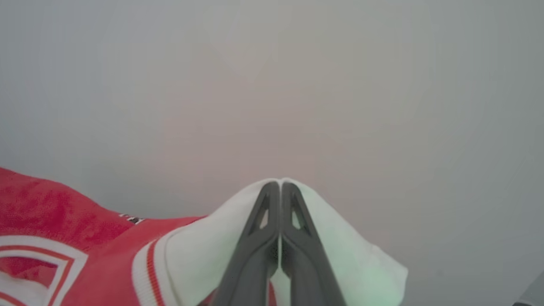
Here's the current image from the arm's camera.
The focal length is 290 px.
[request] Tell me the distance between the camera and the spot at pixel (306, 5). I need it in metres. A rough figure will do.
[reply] 0.28 m
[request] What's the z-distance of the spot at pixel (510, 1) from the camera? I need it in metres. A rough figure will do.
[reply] 0.23 m
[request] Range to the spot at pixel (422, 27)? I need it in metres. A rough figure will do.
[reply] 0.26 m
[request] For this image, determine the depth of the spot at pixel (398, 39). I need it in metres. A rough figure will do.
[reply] 0.27 m
